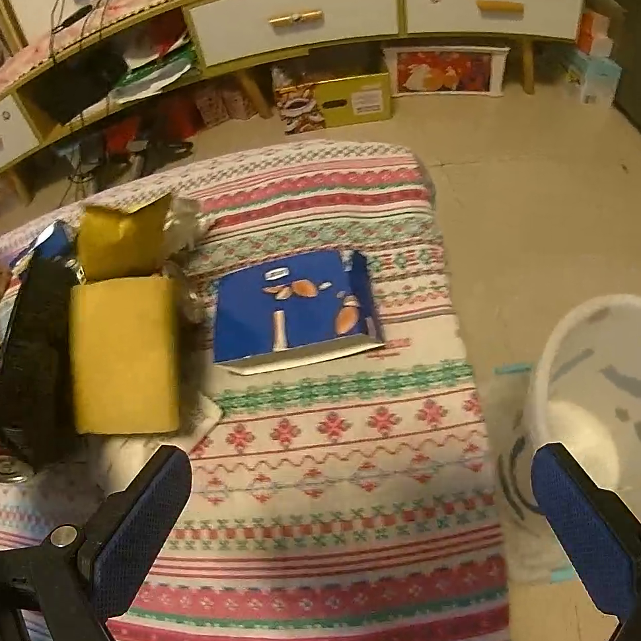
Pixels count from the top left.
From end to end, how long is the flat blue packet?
About 101 mm.

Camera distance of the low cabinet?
About 726 mm.

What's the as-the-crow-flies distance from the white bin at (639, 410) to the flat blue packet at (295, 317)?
About 335 mm.

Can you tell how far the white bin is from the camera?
About 329 mm.

